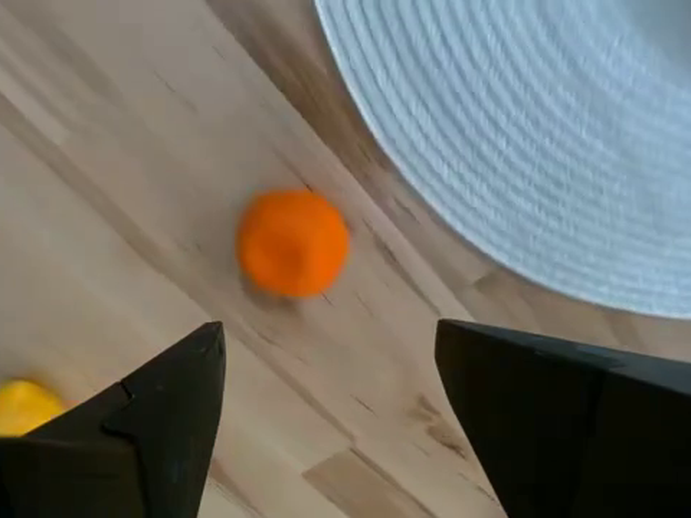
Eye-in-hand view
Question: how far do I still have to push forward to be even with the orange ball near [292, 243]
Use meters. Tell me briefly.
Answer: Around 0.074 m forward.

